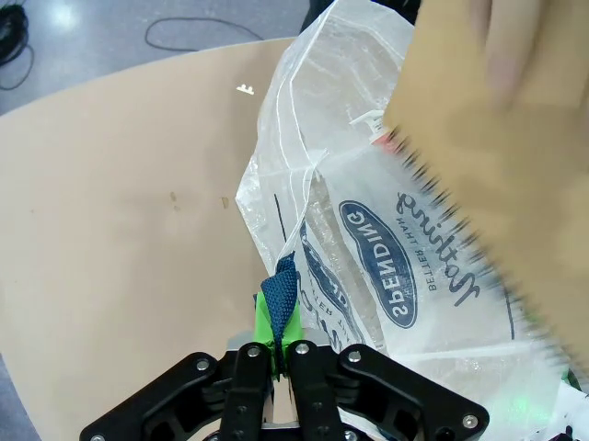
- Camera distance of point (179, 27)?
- 1199 mm.
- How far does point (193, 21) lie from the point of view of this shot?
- 1208 mm.
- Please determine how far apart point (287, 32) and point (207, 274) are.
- 1274 mm.
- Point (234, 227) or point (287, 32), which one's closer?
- Point (234, 227).
